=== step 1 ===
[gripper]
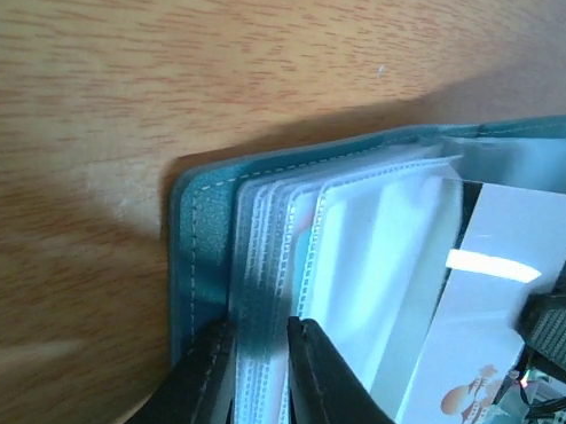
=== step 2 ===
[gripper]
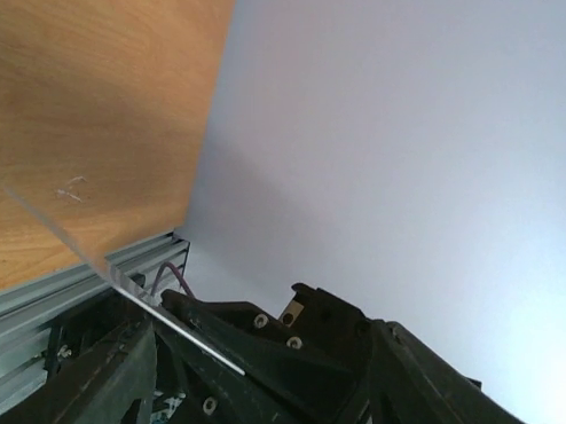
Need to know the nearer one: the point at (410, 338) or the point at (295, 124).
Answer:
The point at (410, 338)
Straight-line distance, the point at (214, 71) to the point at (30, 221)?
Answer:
Approx. 0.447 m
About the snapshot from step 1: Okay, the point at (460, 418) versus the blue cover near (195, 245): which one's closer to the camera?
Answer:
The blue cover near (195, 245)
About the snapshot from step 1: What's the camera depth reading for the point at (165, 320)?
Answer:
Approx. 0.087 m
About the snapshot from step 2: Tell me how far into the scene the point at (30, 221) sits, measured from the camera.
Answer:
Approx. 0.338 m
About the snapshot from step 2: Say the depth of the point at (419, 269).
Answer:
Approx. 0.738 m
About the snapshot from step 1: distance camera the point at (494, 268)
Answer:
Approx. 0.133 m
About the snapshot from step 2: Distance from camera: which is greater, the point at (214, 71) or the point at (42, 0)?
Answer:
The point at (214, 71)
